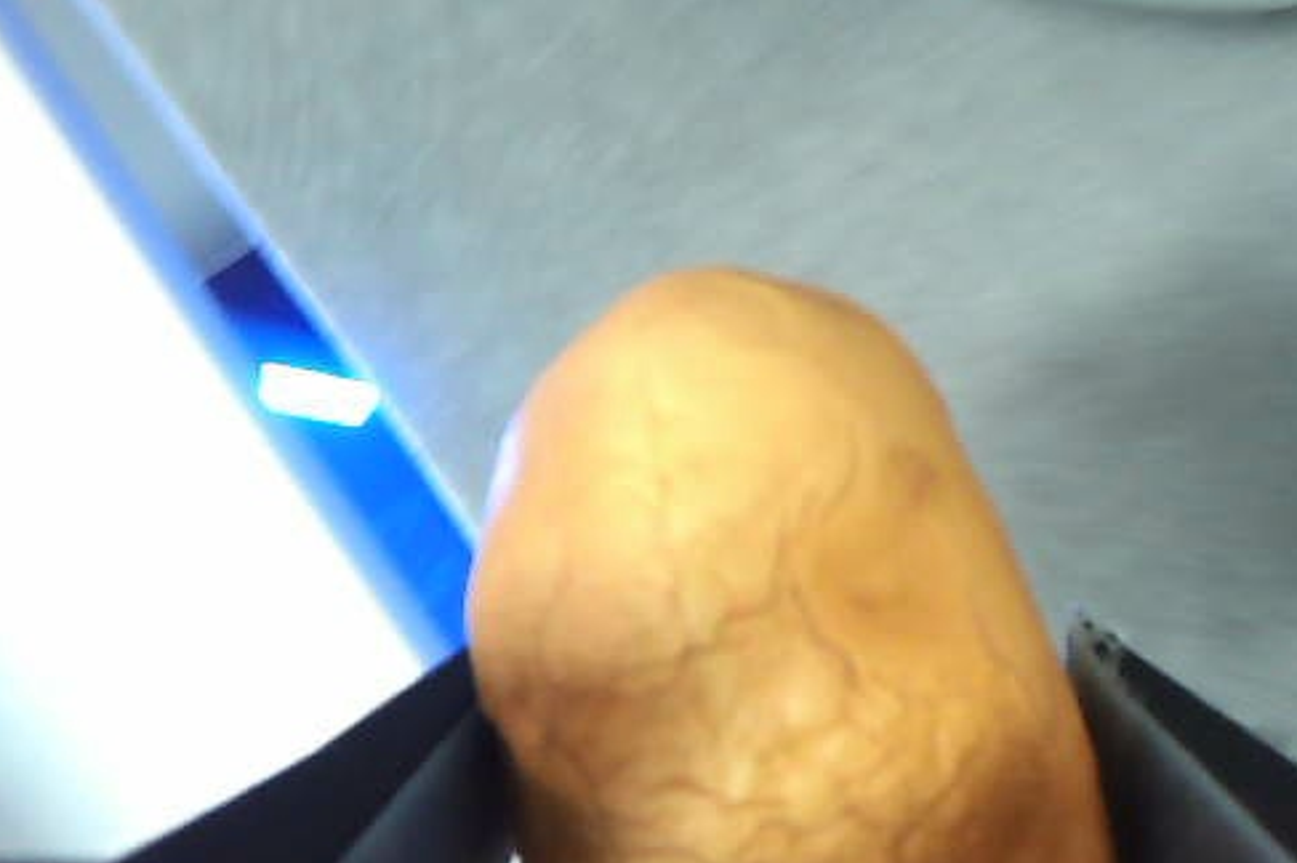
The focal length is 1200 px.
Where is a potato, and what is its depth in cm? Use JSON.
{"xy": [776, 688], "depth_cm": 9.1}
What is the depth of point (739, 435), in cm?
9.9
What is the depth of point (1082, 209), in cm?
28.8
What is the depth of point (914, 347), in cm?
29.0
